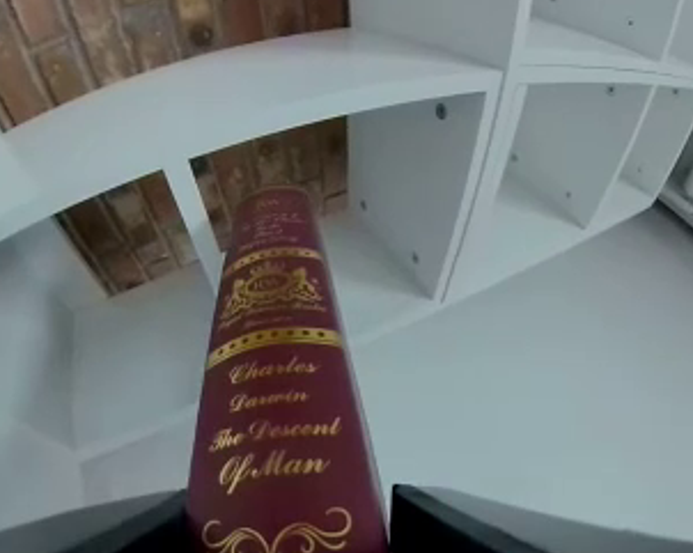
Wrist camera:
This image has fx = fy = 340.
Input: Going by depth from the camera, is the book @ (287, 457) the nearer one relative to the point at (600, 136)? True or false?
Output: True
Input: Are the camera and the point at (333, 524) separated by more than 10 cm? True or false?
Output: False
